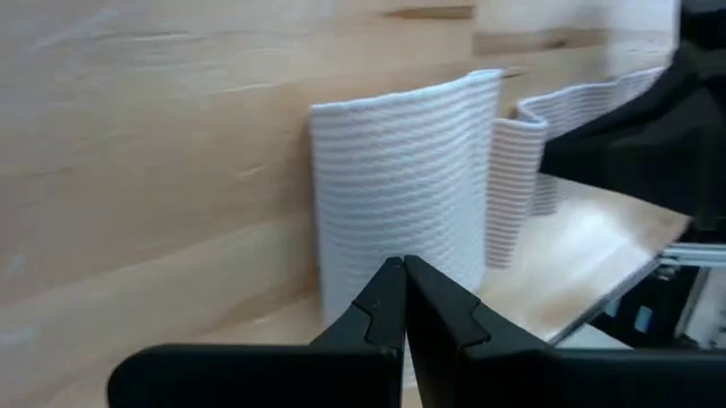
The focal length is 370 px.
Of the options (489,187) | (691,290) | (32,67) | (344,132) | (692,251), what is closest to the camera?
(32,67)

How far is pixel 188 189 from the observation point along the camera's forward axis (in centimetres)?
10.5

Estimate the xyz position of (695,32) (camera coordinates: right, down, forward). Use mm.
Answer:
(179, -95, 198)

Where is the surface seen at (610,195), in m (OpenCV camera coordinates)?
(0.188, -0.009, 0.280)

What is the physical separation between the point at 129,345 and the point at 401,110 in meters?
0.108

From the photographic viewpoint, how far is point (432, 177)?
0.123 meters

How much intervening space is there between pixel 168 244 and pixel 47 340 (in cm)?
3.8

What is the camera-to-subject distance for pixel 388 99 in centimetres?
11.0

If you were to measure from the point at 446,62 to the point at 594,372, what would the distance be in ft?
0.435

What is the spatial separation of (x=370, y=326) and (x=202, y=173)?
2.79 inches

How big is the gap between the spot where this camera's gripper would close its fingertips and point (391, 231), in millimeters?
18

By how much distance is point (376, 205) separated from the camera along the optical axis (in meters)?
0.120

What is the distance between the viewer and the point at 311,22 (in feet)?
0.359

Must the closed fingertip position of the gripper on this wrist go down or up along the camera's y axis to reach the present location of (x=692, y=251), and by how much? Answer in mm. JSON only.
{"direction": "down", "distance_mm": 31}

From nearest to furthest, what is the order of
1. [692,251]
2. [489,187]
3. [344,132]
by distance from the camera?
[344,132]
[489,187]
[692,251]

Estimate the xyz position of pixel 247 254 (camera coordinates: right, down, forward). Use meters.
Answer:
(-0.039, 0.016, 0.122)

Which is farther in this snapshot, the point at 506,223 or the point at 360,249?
the point at 506,223

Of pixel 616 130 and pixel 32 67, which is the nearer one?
pixel 32 67

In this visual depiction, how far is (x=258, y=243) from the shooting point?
0.404ft

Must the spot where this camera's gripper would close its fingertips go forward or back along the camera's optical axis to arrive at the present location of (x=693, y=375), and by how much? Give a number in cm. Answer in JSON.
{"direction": "back", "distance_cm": 7.5}

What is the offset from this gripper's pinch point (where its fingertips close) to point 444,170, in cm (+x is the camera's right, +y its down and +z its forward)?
(1.7, -3.2, 1.6)

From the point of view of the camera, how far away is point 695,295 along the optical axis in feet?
1.663

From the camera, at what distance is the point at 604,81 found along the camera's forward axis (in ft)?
0.717

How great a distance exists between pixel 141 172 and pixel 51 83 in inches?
1.04

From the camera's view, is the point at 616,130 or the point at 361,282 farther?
the point at 616,130

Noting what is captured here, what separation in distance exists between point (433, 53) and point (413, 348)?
10.7 cm

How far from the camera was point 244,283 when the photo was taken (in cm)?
12.5
